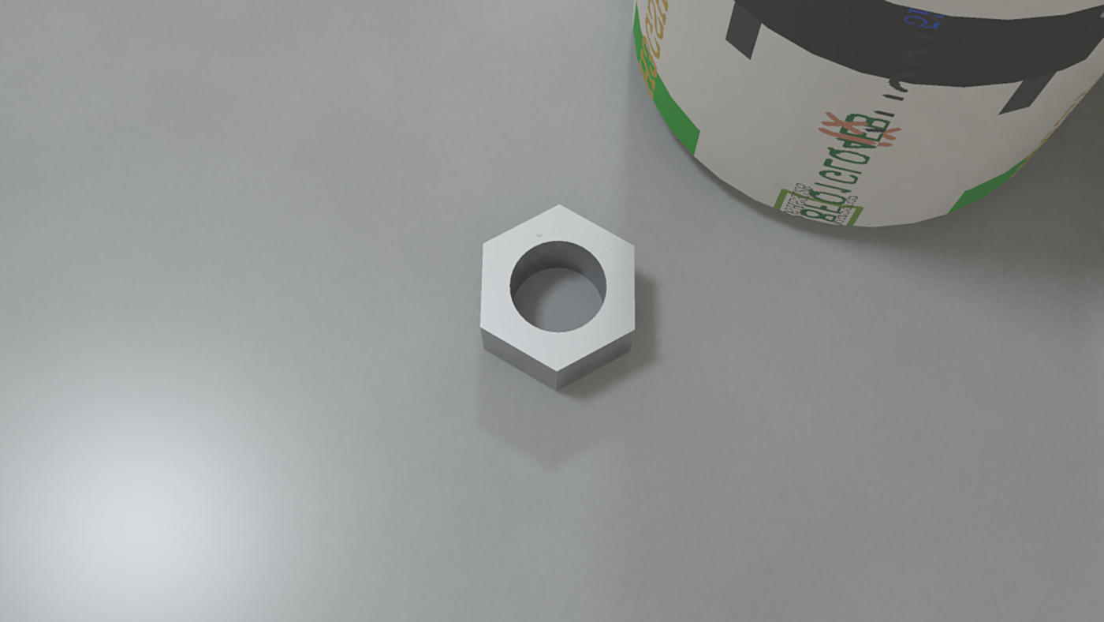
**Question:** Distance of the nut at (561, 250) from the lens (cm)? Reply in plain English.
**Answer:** Along the camera's viewing axis, the nut at (561, 250) is 22.1 centimetres out.

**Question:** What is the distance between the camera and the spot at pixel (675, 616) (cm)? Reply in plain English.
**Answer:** Relative to the camera, the spot at pixel (675, 616) sits at a depth of 21.0 centimetres.

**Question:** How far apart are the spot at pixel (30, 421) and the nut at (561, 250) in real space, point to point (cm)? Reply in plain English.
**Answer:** The estimated distance from the nut at (561, 250) to the spot at pixel (30, 421) is 9.6 centimetres.

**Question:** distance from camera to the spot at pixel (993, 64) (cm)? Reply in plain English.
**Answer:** The spot at pixel (993, 64) has a depth from the camera of 17.0 centimetres.

